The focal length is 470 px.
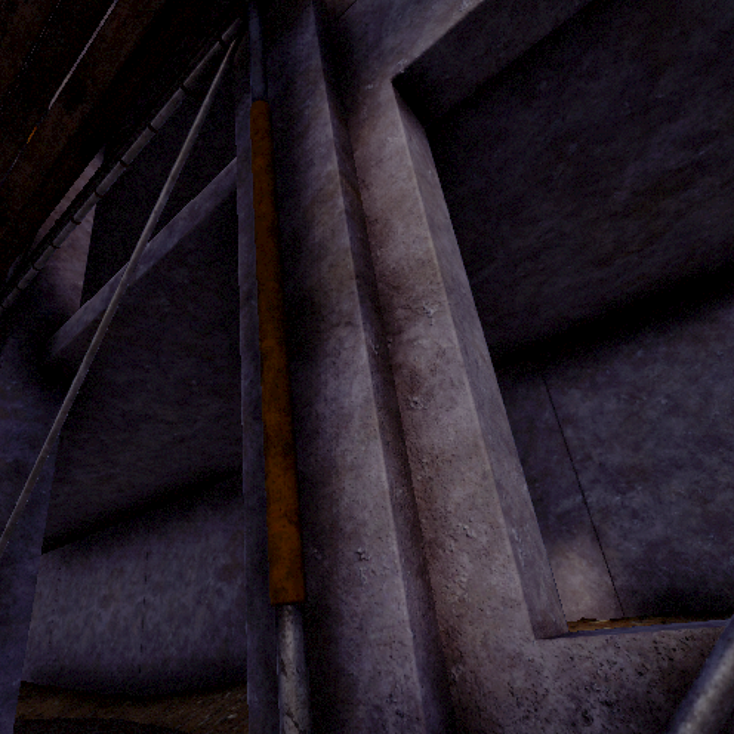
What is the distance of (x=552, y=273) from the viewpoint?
14.3 feet

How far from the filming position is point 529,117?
3026 millimetres

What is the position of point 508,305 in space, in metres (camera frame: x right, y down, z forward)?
(1.32, -0.56, 4.69)

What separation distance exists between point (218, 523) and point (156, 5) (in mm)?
7216

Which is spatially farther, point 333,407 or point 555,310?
point 555,310

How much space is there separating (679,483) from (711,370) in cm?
107

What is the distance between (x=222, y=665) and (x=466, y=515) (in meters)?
7.31

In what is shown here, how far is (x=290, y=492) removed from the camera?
1.28 m

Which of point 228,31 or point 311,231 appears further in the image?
point 228,31

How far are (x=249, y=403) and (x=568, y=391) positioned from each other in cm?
436

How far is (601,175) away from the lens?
350 centimetres

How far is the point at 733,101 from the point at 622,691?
11.6 feet

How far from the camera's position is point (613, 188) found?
3.63 meters

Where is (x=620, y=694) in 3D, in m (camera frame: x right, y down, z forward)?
(0.53, 0.69, 0.99)

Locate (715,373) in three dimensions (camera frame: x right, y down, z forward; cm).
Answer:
(314, 9, 461)

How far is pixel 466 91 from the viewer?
2.30 m

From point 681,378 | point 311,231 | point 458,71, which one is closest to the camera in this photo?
point 311,231

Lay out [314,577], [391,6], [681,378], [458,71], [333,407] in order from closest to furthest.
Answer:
[314,577]
[333,407]
[458,71]
[391,6]
[681,378]

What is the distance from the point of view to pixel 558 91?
2916 millimetres

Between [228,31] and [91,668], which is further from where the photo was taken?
[91,668]

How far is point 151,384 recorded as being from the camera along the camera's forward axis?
498 centimetres

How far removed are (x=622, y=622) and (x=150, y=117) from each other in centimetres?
514

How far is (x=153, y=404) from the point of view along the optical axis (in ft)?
17.7
